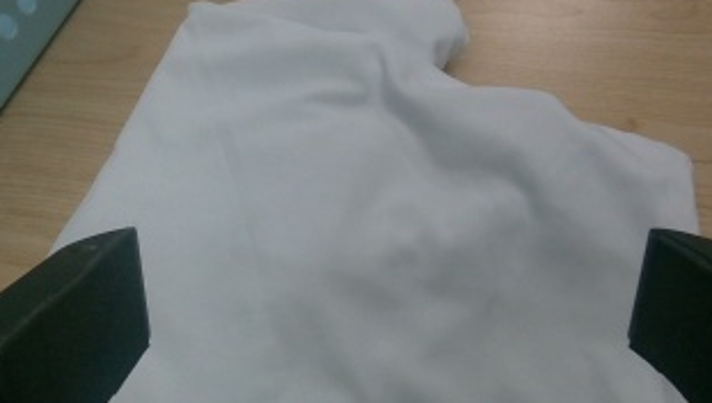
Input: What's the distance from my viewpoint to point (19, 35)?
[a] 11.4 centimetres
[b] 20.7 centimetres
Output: [b] 20.7 centimetres
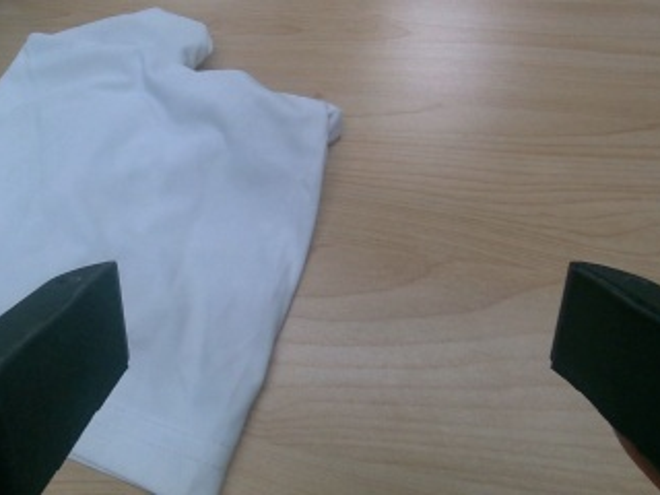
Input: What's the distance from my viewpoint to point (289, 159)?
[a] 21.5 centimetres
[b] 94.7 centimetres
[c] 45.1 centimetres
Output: [a] 21.5 centimetres
